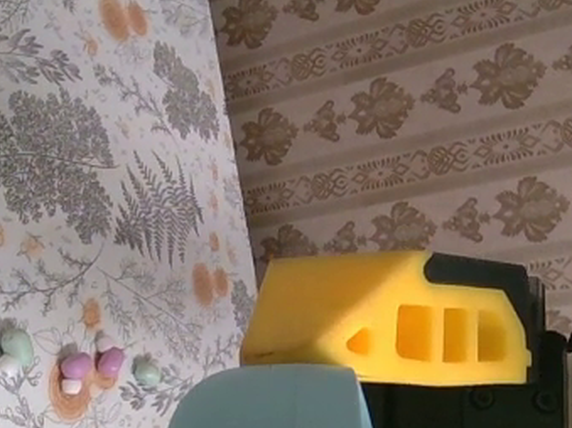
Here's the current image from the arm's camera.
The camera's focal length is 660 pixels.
1. What's the depth of pixel <351, 238> in this frame in centimetres?
Roughly 75.8 centimetres.
2. Depth estimate for pixel <102, 85>, please. (Unit: centimetres)
Around 50.5 centimetres.
3. Quick one: pixel <447, 122> or pixel <442, 300>, which is farther out from the camera?
It's pixel <447, 122>.
4. What distance is pixel <64, 189> from the camera at in centimetres?
The camera is 43.3 centimetres from pixel <64, 189>.
5. distance from camera to pixel <115, 240> in centimetres?
Pixel <115, 240> sits about 47.7 centimetres away.
6. What's the distance to pixel <534, 262> from the camera position in centimetres?
69.8 centimetres.
